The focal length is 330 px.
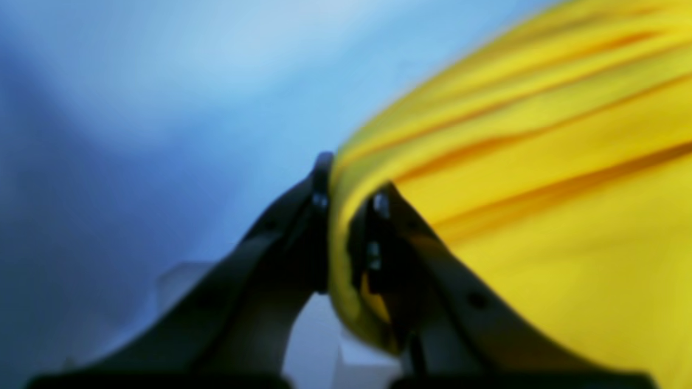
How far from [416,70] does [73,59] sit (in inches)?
7.12

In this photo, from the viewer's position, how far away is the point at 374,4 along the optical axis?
0.574ft

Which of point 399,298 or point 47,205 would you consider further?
point 47,205

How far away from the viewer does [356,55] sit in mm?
174

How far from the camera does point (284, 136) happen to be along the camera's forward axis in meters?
0.17

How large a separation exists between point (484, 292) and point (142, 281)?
6.58 inches

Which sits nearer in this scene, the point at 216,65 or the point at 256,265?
the point at 256,265

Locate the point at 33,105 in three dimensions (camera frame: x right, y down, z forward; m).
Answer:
(-0.164, -0.047, 0.170)

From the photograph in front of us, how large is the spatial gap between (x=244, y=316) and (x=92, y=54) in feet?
0.61

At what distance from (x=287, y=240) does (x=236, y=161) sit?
10.2cm

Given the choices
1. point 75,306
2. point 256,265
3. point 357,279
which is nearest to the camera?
point 256,265

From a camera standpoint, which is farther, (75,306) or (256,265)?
(75,306)

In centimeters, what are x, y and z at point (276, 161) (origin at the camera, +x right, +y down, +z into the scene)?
(-3.6, -1.7, 17.1)

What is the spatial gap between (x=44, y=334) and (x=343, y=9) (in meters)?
0.23

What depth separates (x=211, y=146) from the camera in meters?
0.17

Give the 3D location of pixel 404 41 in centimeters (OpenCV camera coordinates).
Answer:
(3.1, -8.1, 17.4)

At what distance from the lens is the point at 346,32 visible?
0.17 m

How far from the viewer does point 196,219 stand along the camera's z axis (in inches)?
6.61

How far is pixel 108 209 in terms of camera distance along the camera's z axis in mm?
167

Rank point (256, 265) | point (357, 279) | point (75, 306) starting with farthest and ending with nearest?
point (75, 306) > point (357, 279) > point (256, 265)

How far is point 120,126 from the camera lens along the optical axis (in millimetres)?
170

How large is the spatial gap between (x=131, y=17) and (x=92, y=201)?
98 millimetres

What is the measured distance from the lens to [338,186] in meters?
0.10
